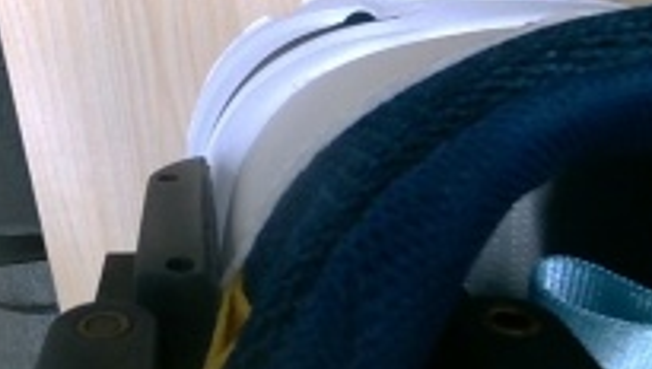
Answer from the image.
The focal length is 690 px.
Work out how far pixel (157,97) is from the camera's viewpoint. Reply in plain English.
The estimated depth of pixel (157,97) from the camera is 294 millimetres.

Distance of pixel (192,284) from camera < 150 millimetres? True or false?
true

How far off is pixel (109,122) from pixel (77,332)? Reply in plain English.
The estimated distance from pixel (109,122) to pixel (77,332) is 240 millimetres.

